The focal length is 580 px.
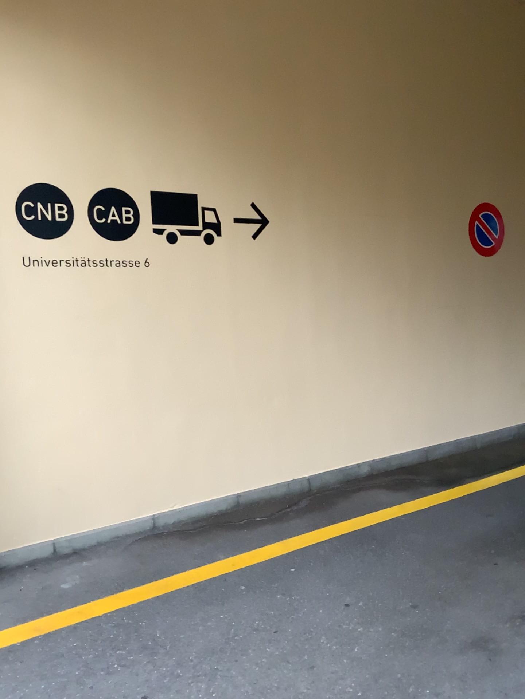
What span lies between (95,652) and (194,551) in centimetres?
100

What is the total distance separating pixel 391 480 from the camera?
455 cm

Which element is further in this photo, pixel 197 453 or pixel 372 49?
pixel 372 49

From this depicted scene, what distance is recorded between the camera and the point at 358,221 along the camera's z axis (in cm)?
467

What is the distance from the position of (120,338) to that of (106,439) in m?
0.65

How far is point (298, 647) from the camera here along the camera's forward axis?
2.43 m

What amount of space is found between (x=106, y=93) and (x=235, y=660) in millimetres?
3232

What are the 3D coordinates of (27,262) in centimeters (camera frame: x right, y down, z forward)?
(-137, -47, 338)

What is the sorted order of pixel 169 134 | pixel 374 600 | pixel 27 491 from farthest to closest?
1. pixel 169 134
2. pixel 27 491
3. pixel 374 600

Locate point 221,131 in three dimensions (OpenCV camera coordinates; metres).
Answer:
(-0.28, -1.47, 4.02)

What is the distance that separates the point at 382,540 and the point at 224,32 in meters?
3.52

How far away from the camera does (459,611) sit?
2.63 meters

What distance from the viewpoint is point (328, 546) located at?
3404 millimetres

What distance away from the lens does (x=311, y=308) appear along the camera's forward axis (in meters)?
4.48

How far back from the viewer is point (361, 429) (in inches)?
188

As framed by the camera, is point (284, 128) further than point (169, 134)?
Yes

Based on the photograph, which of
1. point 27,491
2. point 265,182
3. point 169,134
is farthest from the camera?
point 265,182

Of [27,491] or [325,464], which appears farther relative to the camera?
[325,464]

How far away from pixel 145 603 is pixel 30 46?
3.14 metres

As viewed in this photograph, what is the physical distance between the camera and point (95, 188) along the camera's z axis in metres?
3.58

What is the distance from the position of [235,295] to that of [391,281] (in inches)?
58.7

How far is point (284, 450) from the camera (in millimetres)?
4395

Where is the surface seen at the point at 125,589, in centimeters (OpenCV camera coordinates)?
(-70, 128, 296)
